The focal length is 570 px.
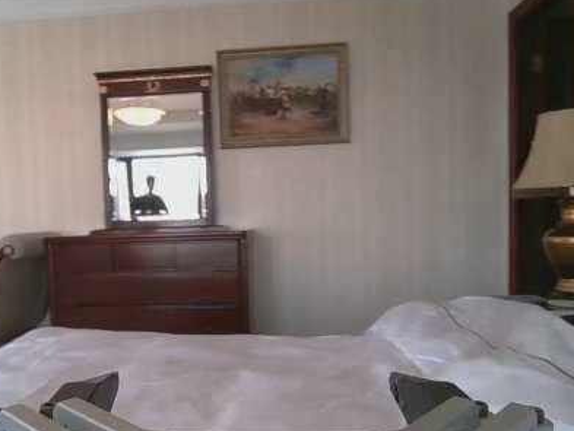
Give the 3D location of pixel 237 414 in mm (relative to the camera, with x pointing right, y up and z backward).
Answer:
(-85, -338, -949)

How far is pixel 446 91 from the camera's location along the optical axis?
3.590 meters

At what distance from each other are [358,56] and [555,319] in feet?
8.488

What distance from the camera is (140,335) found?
157.1cm

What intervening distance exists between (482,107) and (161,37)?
2004 mm

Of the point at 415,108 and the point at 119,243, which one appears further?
the point at 415,108

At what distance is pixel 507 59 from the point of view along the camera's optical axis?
11.684 ft

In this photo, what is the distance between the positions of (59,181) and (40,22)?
3.357 ft

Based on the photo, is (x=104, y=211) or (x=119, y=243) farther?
(x=104, y=211)

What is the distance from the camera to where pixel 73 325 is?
10.170ft

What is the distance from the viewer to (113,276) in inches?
122.39

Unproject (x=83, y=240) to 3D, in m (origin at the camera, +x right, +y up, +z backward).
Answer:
(-1.143, -0.139, -3.118)

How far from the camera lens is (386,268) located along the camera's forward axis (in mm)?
3589

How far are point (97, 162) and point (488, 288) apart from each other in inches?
100.32

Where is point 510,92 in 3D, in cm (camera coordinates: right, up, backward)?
(128.4, 70.7, -351.3)

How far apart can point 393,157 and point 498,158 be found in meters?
0.617

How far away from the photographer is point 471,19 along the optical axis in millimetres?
3589

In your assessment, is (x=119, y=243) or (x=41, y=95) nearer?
(x=119, y=243)

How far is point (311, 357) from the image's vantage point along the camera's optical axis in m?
1.356

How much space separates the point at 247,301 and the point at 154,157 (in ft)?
3.717

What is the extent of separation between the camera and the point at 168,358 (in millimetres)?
1302
